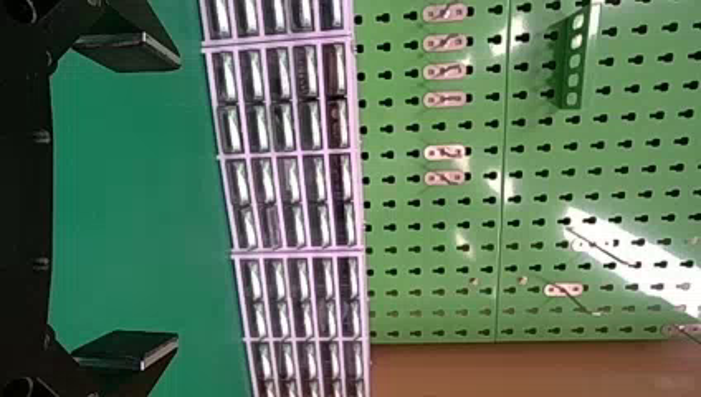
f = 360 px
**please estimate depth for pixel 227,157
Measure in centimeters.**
about 56.8 centimeters

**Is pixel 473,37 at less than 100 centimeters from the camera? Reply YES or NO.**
YES

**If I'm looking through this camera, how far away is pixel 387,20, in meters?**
about 0.655 meters

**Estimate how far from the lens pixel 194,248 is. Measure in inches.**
about 19.7 inches

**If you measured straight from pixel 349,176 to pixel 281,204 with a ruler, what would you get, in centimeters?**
about 12.0 centimeters

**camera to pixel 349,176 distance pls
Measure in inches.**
about 22.2 inches

